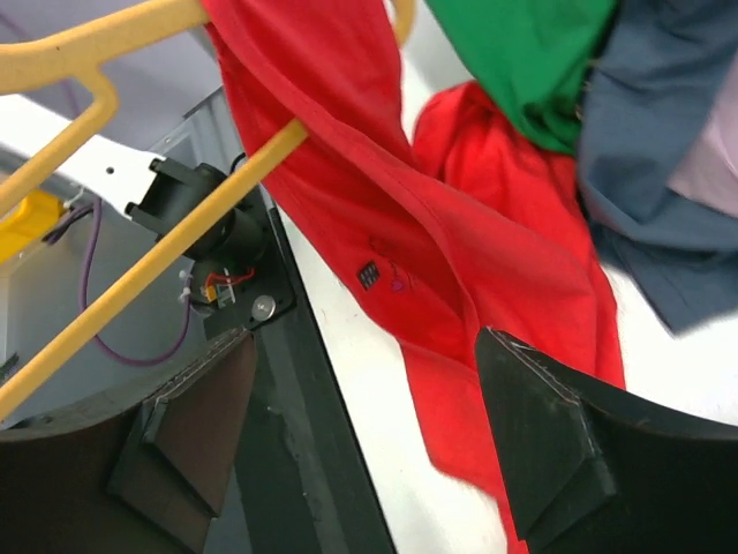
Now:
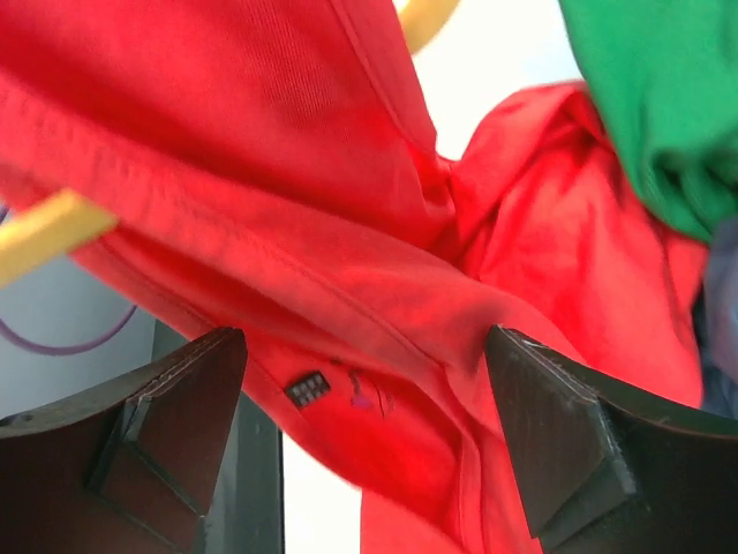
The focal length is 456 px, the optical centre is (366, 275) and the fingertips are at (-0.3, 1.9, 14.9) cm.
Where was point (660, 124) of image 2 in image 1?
[520, 90]
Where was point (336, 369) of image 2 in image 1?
[382, 259]
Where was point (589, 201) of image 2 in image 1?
[498, 148]
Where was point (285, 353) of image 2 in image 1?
[354, 247]
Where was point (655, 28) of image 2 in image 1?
[502, 38]
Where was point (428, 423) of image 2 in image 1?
[439, 296]
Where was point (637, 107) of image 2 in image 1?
[506, 84]
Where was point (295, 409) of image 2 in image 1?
[364, 290]
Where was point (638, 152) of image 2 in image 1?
[514, 110]
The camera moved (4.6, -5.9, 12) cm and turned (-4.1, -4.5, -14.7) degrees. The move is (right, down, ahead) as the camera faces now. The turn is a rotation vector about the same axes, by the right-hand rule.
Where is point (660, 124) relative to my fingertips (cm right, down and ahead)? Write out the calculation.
Match in image 1: (520, 90)
Lens distortion: small
Corrected for the turn = (520, 90) rotated by (4.1, 4.5, 14.7) degrees = (616, 97)
Shift in x = 616 - 660 = -44 px
Pixels from centre = 616 - 366 = 250 px
Depth = (focal length * move right - pixels from centre * move ahead) / shift = (456 * 4.6 - 250 * 12) / (-44) = (2097.6 - 3000) / (-44) = -902.4 / (-44) = 20.5 cm
Right of the camera ~ 13.4 cm
Down from the camera ~ -6.9 cm
From the fingertips = (right, down, depth) - fingertips = (13.4, -6.9, 20.5) - (-0.3, 1.9, 14.9) = (13.7, -8.8, 5.6) cm
Would the fingertips close on that exact spot? no
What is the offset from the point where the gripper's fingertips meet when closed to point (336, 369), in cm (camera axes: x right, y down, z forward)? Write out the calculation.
Match in image 1: (382, 259)
Lens distortion: small
Corrected for the turn = (382, 259) rotated by (4.1, 4.5, 14.7) degrees = (426, 236)
Shift in y = 236 - 369 = -133 px
Pixels from centre = 236 - 275 = -39 px
Depth = (focal length * move down - pixels from centre * move ahead) / shift = (456 * (-5.9) - (-39) * 12) / (-133) = (-2690.4 - (-468)) / (-133) = -2222.4 / (-133) = 16.7 cm
Right of the camera = (x - centre x) * depth / focal length = (336 - 366) * 16.7 / 456 = -1.1 cm
Down from the camera = (y - centre y) * depth / focal length = (369 - 275) * 16.7 / 456 = 3.4 cm
From the fingertips = (right, down, depth) - fingertips = (-1.1, 3.4, 16.7) - (-0.3, 1.9, 14.9) = (-0.8, 1.5, 1.8) cm
Would the fingertips close on that exact spot? no
